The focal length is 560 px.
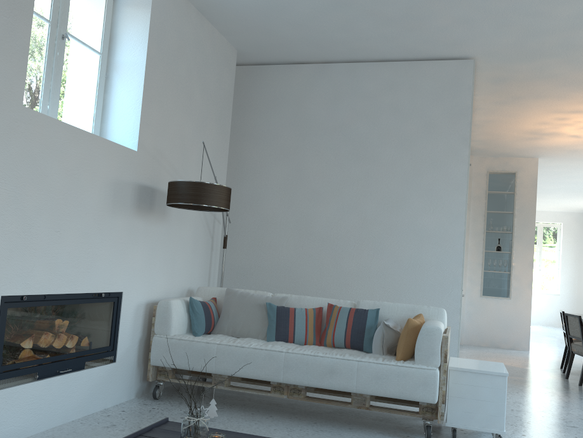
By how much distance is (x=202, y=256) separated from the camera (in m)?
5.26

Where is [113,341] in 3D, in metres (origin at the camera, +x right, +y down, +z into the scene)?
(-1.26, 0.87, 3.99)

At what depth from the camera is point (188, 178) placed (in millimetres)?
4924

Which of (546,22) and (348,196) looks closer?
(546,22)

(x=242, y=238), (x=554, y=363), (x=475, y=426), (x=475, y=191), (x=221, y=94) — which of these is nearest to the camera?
(x=475, y=426)

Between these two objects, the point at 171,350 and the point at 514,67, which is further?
the point at 514,67

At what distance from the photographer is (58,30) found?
3.74 meters

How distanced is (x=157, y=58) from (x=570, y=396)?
5.03 meters

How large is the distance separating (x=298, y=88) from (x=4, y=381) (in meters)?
3.96

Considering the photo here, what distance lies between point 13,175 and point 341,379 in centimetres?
237

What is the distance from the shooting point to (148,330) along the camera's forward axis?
14.4 ft

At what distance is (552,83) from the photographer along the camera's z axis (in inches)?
235

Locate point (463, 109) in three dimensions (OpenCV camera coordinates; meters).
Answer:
(1.66, -1.06, 5.41)

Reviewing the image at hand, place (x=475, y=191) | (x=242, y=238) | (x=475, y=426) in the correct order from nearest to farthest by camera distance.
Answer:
(x=475, y=426), (x=242, y=238), (x=475, y=191)

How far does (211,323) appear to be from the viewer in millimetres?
4550

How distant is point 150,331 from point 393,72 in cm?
339

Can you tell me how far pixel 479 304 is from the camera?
948cm

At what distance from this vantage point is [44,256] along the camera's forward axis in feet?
10.8

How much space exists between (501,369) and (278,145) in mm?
3201

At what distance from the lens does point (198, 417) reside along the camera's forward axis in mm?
2413

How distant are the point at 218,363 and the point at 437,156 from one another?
2.90 meters

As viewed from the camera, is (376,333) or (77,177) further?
(376,333)

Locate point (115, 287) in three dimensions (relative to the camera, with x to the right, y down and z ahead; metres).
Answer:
(-1.23, 0.48, 3.97)
